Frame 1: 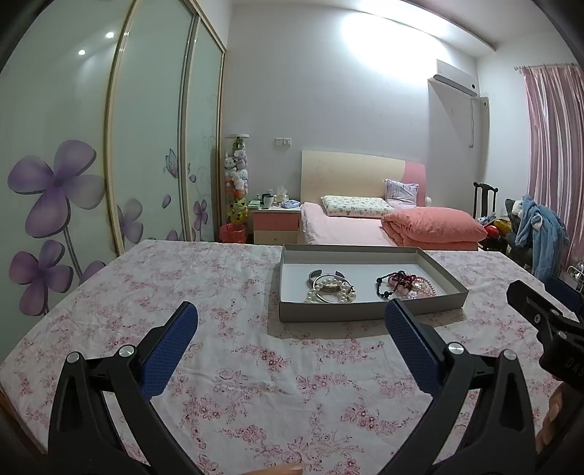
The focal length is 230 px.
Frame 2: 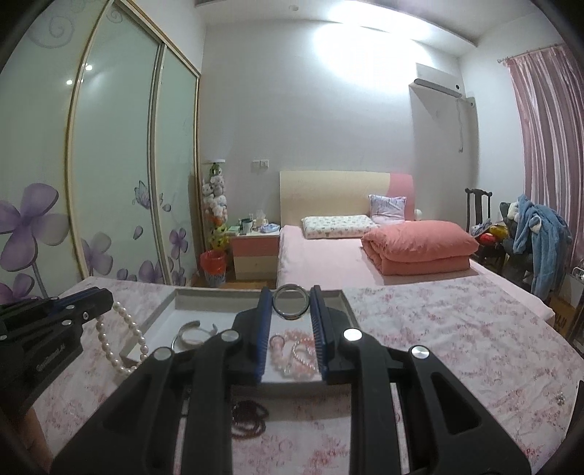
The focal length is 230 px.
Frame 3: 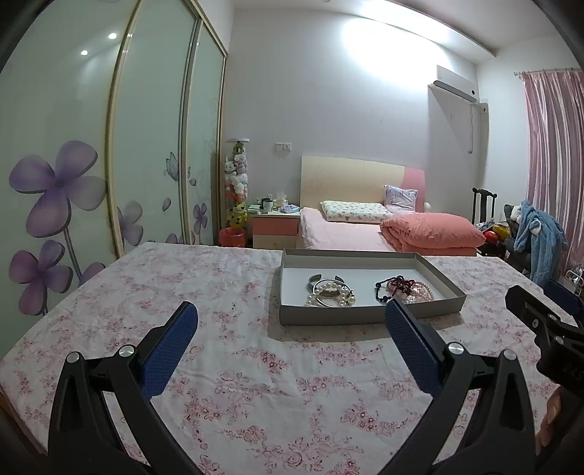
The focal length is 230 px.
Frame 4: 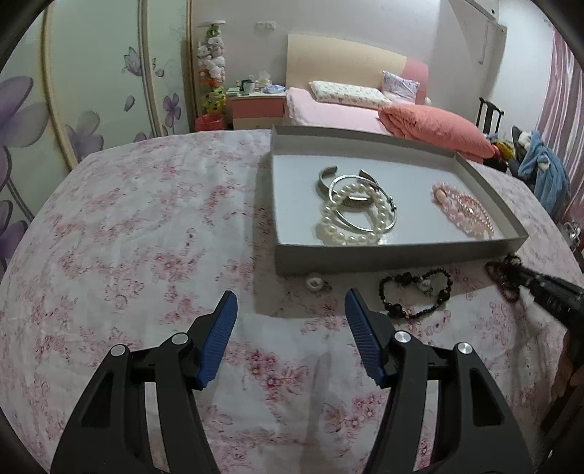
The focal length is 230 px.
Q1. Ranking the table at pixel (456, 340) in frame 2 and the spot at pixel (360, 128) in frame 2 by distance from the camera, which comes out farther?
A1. The more distant is the spot at pixel (360, 128) in frame 2.

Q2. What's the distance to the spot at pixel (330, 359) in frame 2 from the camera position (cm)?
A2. Looks like 7.0 cm.

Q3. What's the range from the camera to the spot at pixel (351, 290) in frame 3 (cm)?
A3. Approximately 37.1 cm.

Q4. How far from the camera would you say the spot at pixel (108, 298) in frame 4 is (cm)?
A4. Depth: 13.1 cm.

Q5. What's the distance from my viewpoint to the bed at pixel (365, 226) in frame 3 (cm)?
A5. It's about 187.3 cm away.

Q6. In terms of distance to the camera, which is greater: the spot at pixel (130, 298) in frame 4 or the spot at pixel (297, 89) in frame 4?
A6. The spot at pixel (297, 89) in frame 4, it's more distant.

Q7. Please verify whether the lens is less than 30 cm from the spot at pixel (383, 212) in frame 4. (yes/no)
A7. Yes

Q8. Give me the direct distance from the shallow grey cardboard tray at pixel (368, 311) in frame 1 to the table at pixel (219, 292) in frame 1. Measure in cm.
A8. Straight line: 23.8 cm.

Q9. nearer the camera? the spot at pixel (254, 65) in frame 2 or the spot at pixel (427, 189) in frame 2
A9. The spot at pixel (254, 65) in frame 2 is the nearer one.

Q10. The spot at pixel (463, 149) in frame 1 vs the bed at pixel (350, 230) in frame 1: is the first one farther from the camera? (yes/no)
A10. Yes

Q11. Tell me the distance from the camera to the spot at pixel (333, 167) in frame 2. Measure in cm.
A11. Maybe 224.3 cm.

